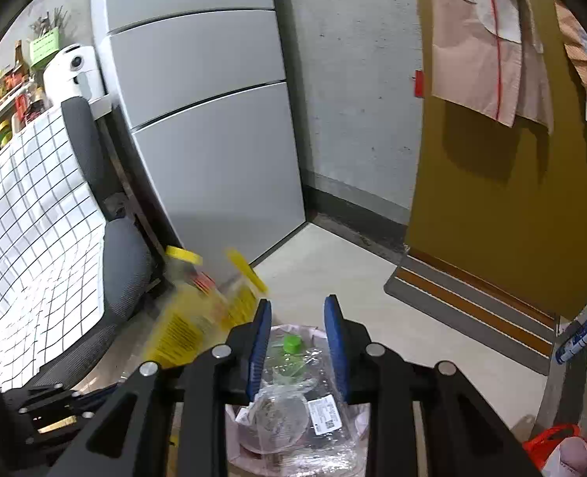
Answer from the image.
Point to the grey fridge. (211, 141)
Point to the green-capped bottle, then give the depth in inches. (291, 344), 15 inches
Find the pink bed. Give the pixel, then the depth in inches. Pink bed not found
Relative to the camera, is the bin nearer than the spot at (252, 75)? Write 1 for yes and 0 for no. 1
